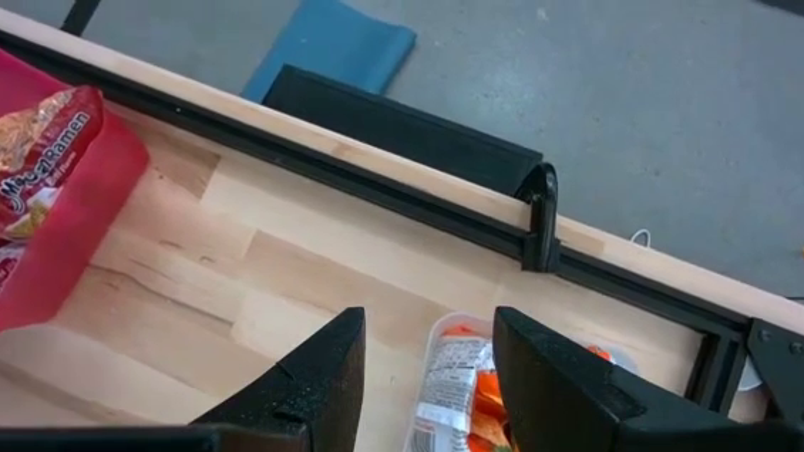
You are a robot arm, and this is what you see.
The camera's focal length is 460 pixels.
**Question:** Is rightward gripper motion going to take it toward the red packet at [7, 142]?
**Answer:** No

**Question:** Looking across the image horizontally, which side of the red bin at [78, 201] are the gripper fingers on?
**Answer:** Right

